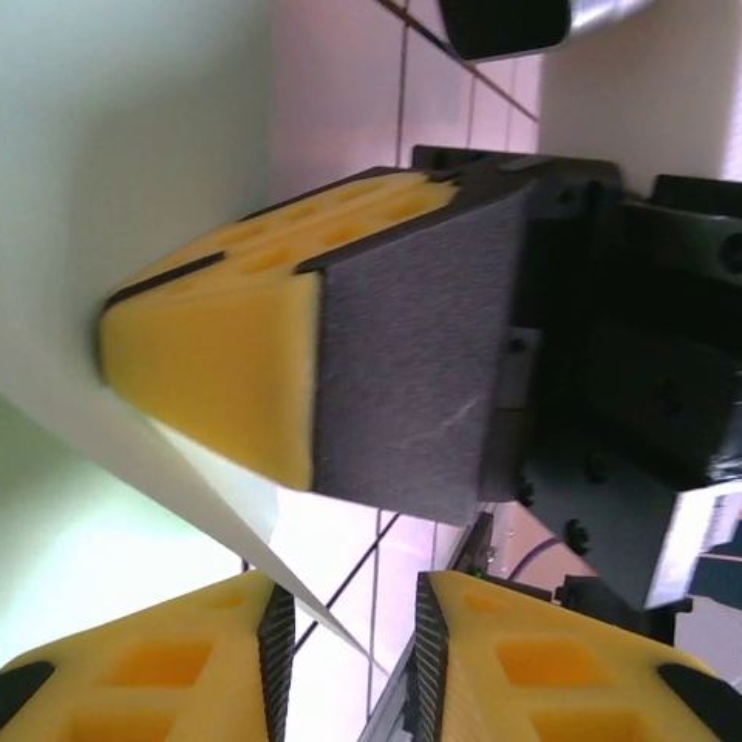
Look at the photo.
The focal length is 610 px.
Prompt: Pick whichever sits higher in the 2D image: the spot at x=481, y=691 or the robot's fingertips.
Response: the robot's fingertips

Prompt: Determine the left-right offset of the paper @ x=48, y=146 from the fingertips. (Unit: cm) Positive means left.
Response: 4.5

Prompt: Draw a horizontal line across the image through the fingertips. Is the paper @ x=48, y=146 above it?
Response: yes

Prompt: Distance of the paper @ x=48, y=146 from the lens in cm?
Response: 8.9

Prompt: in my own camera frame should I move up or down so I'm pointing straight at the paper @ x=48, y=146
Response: up

